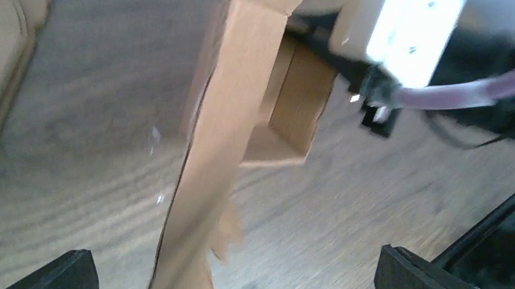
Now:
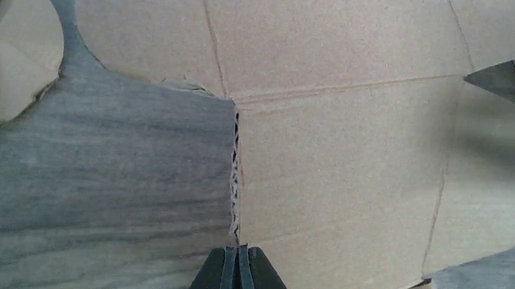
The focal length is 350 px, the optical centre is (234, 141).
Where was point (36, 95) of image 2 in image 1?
[48, 8]
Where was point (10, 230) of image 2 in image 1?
[72, 79]
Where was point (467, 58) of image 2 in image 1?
out of view
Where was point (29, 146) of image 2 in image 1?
[58, 36]
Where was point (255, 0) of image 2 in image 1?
out of view
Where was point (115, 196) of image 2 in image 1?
[116, 51]
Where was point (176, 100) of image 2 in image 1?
out of view
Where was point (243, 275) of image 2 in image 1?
on the gripper
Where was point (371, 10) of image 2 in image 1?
out of view
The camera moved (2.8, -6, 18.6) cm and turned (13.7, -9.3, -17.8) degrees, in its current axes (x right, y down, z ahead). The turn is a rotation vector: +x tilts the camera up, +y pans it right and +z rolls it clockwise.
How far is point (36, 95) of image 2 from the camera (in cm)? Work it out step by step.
In image 1: (48, 8)
Lens distortion: small
Without the rotation = (48, 8) rotated by (-13.7, 9.3, 17.8) degrees = (155, 66)
Disparity in x = 155 - 36 = 119 px
Pixels from centre = 155 - 234 = -79 px
Depth = (focal length * move right - pixels from centre * move ahead) / disparity = (350 * 2.8 - (-79) * 18.6) / 119 = (980 - (-1469.4)) / 119 = 2449.4 / 119 = 20.6 cm
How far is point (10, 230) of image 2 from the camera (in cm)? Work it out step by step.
In image 1: (72, 79)
Lens distortion: small
Without the rotation = (72, 79) rotated by (-13.7, 9.3, 17.8) degrees = (151, 129)
Disparity in x = 151 - 10 = 141 px
Pixels from centre = 151 - 234 = -83 px
Depth = (focal length * move right - pixels from centre * move ahead) / disparity = (350 * 2.8 - (-83) * 18.6) / 141 = (980 - (-1543.8)) / 141 = 2523.8 / 141 = 17.9 cm
